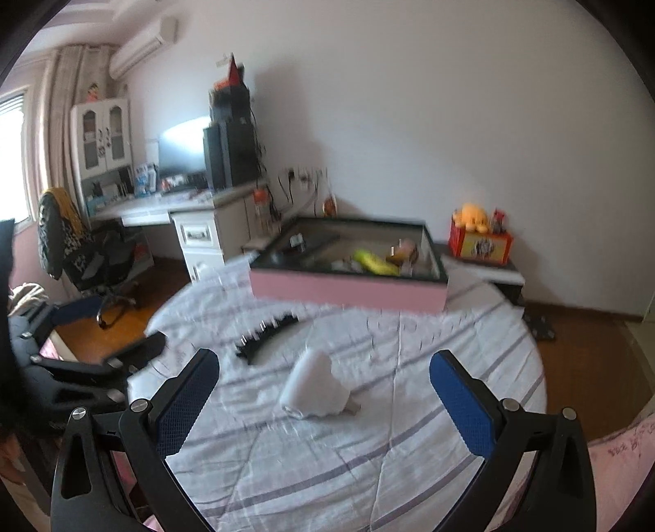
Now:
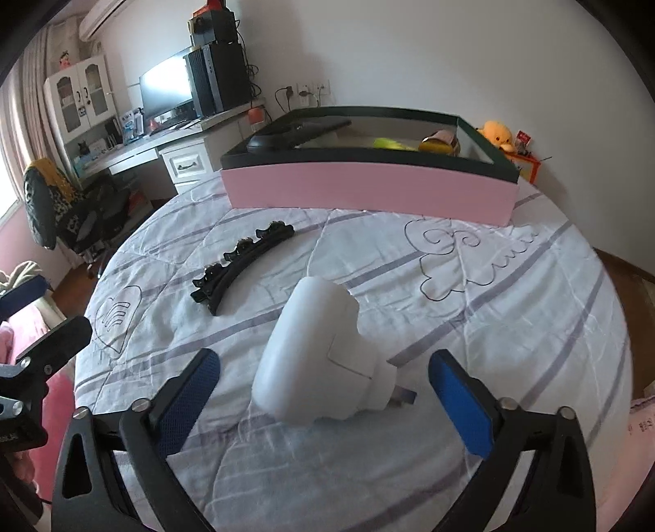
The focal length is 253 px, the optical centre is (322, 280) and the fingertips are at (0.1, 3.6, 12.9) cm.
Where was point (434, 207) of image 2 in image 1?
[389, 303]
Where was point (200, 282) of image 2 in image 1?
[241, 347]
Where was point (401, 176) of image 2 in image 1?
[367, 287]
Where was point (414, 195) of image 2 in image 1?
[375, 298]
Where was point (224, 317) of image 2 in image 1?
[257, 367]
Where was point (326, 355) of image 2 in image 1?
[316, 387]
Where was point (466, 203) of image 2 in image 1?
[410, 302]
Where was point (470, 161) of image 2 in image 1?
[415, 276]
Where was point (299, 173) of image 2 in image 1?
[300, 279]
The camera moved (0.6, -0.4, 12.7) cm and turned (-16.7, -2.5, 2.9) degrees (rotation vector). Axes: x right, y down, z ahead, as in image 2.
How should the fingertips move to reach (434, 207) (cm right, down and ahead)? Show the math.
Match in image 1: (389, 303)
Lens distortion: too large to triangulate
Depth by eye ~ 19.9 cm
Right of the camera ~ 9.8 cm
Down from the camera ~ -6.3 cm
From the fingertips = (right, down, depth) - fingertips = (9.8, -6.3, 19.9) - (0.1, 3.6, 12.9) = (9.7, -9.9, 7.0) cm
Would closing now pinch that exact spot? no
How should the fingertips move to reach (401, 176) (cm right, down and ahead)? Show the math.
Match in image 1: (367, 287)
Lens distortion: too large to triangulate
Depth by eye ~ 18.7 cm
Right of the camera ~ 6.5 cm
Down from the camera ~ -8.4 cm
From the fingertips = (right, down, depth) - fingertips = (6.5, -8.4, 18.7) - (0.1, 3.6, 12.9) = (6.4, -12.0, 5.8) cm
Would closing now pinch that exact spot? no
